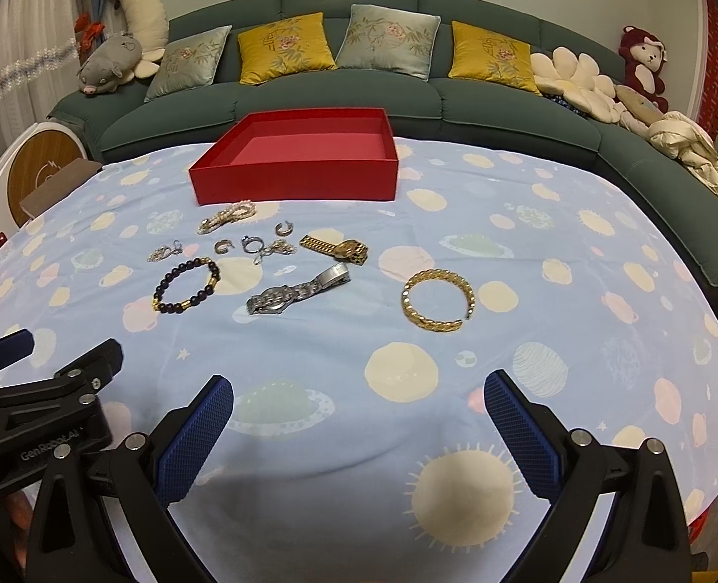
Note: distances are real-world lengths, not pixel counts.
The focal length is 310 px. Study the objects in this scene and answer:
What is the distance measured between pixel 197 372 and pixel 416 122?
0.965m

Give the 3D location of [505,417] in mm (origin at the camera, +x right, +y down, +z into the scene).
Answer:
(50, 43, 90)

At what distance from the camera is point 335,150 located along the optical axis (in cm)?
43.0

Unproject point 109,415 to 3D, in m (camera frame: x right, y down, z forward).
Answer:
(-0.178, 0.090, 0.153)

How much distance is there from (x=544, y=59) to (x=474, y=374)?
1.668 metres

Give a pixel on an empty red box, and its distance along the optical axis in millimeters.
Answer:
(295, 179), 310 millimeters

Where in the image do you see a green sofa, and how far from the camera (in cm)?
[405,105], 85.3 cm

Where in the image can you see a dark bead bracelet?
[186,285]

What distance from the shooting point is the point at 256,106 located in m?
0.862

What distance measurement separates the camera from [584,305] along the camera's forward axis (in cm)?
22.8

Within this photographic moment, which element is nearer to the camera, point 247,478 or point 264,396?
point 247,478

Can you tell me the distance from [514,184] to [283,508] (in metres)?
0.445

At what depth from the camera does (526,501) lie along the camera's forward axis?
0.128m

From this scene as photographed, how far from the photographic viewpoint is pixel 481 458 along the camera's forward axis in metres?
0.151

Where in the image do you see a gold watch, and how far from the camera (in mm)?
(336, 248), 264 mm

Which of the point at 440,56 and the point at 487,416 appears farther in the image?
the point at 440,56

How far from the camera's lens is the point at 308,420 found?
16.8 centimetres

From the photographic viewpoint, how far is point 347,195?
325 mm

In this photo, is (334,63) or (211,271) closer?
(211,271)

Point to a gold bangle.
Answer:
(436, 300)

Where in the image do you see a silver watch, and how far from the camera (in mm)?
(298, 292), 236 mm

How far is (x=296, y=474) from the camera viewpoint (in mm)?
146

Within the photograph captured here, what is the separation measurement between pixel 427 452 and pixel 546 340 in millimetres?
129
